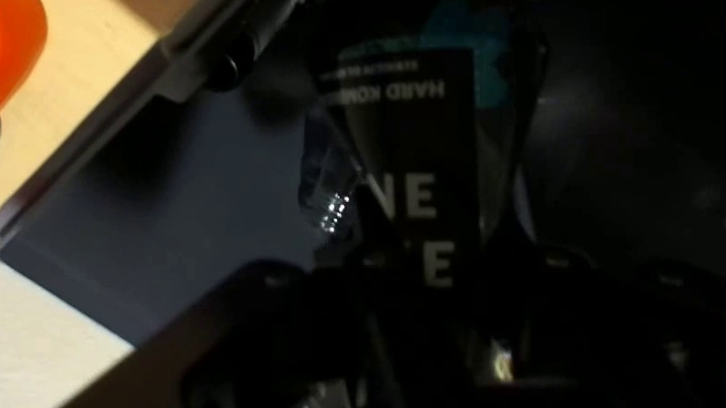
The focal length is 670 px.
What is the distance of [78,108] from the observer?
2.025 ft

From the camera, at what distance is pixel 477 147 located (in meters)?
0.143

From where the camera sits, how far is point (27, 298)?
2.486ft

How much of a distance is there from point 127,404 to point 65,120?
609 millimetres

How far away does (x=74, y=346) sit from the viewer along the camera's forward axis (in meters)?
0.766

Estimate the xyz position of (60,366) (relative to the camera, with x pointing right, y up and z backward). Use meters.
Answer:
(-0.342, -0.184, -0.743)

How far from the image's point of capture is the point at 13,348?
2.361 feet

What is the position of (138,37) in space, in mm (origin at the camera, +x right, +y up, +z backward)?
(-195, 145, -559)

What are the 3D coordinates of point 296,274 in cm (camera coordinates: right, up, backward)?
(-1.2, -1.3, -12.1)

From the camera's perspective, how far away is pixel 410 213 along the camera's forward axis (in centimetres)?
14.1

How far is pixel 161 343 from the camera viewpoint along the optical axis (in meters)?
0.101

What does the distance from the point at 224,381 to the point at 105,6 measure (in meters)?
0.520

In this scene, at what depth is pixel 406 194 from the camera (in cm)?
14.2

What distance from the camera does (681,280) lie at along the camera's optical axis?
12.4 cm
